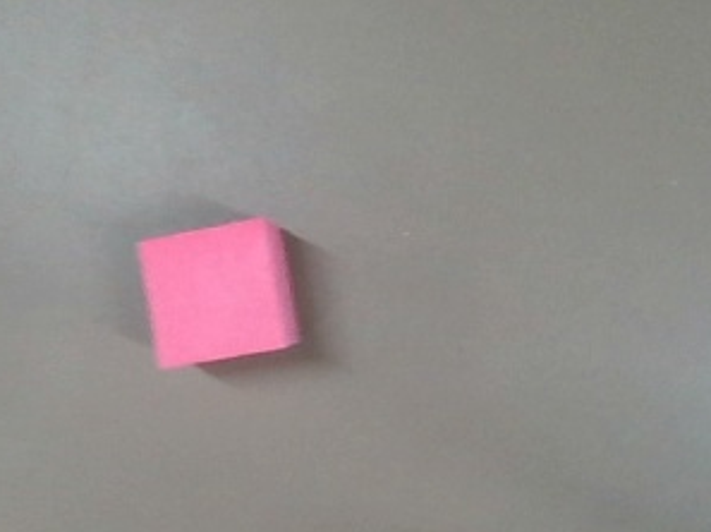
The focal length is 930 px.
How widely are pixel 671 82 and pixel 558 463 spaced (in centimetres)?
19.3

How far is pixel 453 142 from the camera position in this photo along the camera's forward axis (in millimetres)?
473

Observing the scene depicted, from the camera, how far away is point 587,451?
466 millimetres

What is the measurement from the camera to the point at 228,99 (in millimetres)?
478

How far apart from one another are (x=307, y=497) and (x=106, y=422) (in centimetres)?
11.3

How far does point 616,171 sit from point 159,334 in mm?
235

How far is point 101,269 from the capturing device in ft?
1.569

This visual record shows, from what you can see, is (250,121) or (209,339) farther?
(250,121)

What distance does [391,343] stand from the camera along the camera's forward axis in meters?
0.471

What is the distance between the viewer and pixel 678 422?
1.525 feet

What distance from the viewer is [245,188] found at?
18.75 inches

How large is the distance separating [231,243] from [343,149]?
0.090 meters

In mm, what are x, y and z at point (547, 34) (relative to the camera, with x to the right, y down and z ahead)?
(92, -112, 473)

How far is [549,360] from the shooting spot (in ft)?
1.536

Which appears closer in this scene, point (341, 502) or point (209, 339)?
point (209, 339)

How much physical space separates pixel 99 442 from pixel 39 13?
22.6 cm

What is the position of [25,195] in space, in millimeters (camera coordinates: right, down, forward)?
(-174, -37, 480)

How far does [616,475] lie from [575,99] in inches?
7.34

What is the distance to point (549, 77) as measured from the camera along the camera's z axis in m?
0.472

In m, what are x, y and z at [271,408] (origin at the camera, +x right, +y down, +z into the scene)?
(-0.044, 0.074, 0.473)
